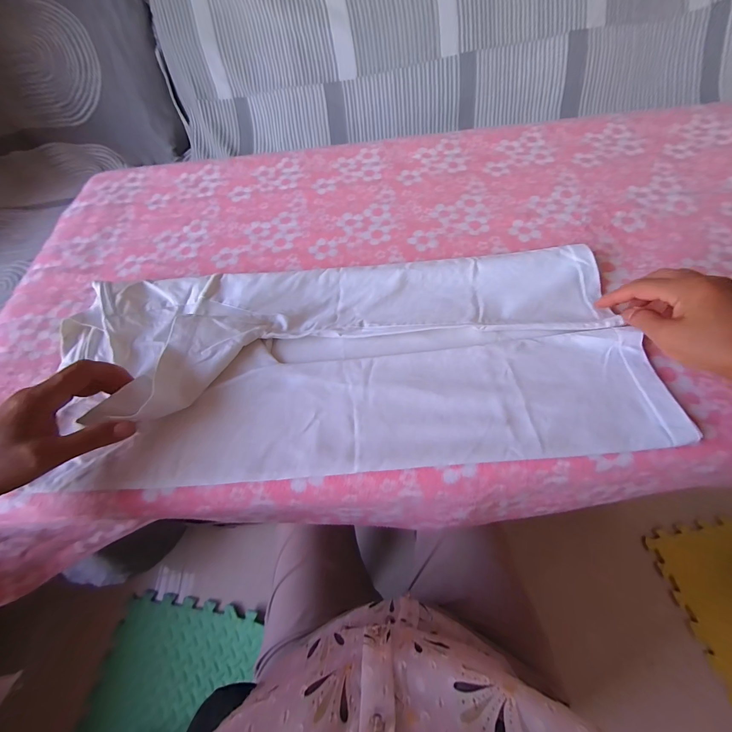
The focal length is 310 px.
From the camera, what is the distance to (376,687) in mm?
242

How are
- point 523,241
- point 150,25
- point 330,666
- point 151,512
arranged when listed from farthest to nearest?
1. point 150,25
2. point 523,241
3. point 151,512
4. point 330,666

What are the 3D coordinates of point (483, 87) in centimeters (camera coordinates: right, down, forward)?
(38.7, -91.8, 103.0)

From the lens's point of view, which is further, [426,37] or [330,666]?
[426,37]

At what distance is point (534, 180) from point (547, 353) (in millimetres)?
342

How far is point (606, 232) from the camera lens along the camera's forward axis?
43.8 centimetres

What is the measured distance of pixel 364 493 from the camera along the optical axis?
0.303 m

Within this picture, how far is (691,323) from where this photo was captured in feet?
0.882

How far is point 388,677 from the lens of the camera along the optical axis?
0.816ft

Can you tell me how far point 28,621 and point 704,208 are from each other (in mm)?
1700

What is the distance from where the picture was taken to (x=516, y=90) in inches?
40.94

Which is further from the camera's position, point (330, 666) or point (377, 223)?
point (377, 223)

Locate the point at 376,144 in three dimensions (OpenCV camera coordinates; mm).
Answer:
(19, -417, 588)

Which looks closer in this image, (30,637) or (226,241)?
(226,241)

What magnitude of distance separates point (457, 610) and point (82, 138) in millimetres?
1858

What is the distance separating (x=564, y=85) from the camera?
102.8 cm

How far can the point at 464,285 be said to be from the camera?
0.396 meters

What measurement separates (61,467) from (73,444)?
0.099 meters

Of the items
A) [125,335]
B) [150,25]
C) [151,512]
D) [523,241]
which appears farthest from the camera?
[150,25]

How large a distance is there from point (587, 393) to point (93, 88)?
5.916 feet

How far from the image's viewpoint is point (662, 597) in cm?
79.2

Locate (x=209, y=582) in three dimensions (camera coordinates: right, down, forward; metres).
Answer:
(-0.430, 0.595, 0.858)

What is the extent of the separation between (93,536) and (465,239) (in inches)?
28.71
